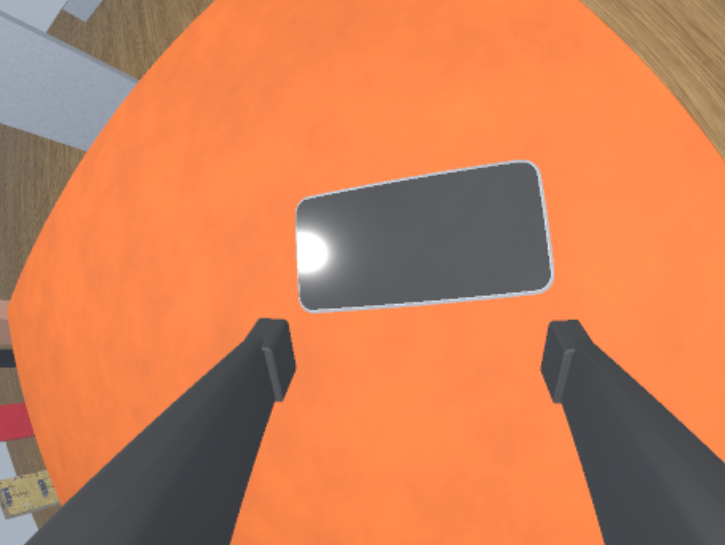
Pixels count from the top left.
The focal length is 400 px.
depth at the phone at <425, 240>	214 mm.
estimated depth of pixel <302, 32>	273 mm.
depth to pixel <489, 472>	200 mm.
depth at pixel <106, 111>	1373 mm.
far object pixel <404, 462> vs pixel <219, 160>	Pixel <219, 160>.
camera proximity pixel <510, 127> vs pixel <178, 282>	Pixel <510, 127>.
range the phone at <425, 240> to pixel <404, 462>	132 mm.
